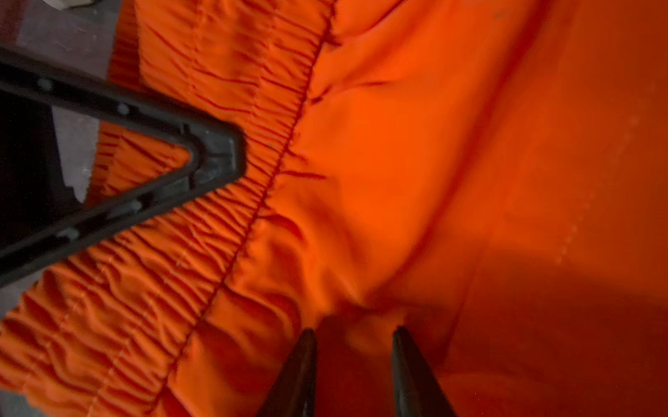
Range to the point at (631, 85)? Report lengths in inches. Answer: 2.3
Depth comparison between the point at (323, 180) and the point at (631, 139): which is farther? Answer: point at (323, 180)
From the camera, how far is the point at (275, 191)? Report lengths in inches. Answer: 4.0
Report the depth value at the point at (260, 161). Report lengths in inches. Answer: 4.0
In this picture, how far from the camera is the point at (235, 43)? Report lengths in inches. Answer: 3.3
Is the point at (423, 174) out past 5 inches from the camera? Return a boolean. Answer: false
